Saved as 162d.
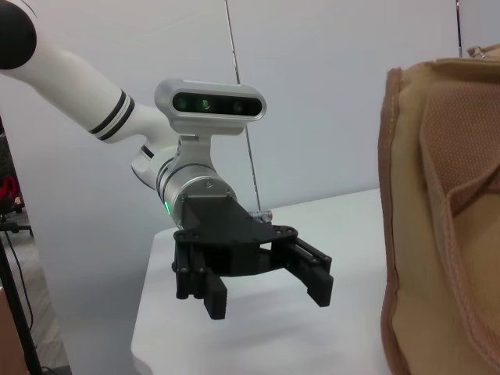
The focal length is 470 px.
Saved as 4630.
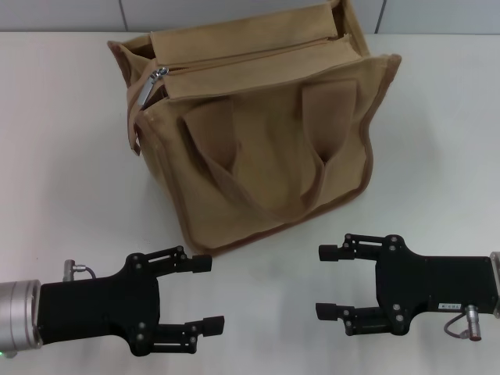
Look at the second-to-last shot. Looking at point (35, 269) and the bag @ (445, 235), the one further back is point (35, 269).
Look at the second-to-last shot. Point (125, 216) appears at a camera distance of 828 millimetres.
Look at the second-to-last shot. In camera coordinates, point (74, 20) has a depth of 764 millimetres.
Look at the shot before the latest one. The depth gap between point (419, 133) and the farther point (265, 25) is 519 millimetres.
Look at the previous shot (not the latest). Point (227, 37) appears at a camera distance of 803 millimetres.
